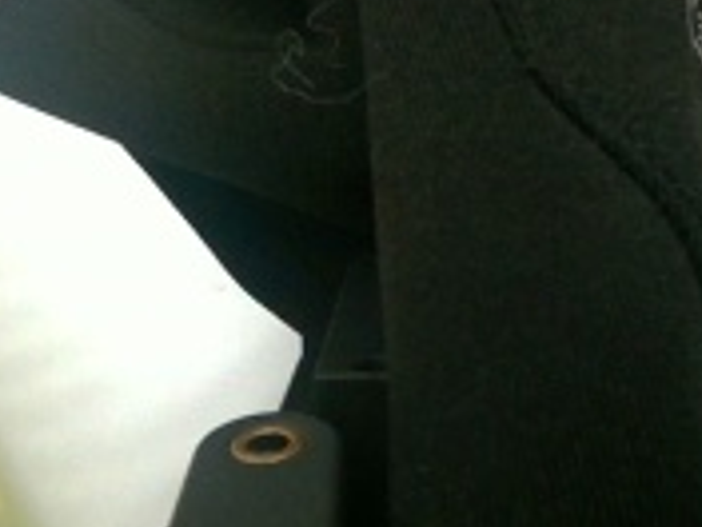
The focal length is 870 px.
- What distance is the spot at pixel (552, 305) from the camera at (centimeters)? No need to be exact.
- 7 cm, roughly.
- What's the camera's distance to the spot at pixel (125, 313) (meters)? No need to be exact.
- The depth is 0.24 m.
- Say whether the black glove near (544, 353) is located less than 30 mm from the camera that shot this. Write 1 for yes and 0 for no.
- 0
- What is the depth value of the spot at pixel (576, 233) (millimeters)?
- 67 mm from the camera.
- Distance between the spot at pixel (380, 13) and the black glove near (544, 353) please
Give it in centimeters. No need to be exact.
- About 3 cm.
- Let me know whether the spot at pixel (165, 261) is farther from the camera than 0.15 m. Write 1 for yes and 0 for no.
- 1
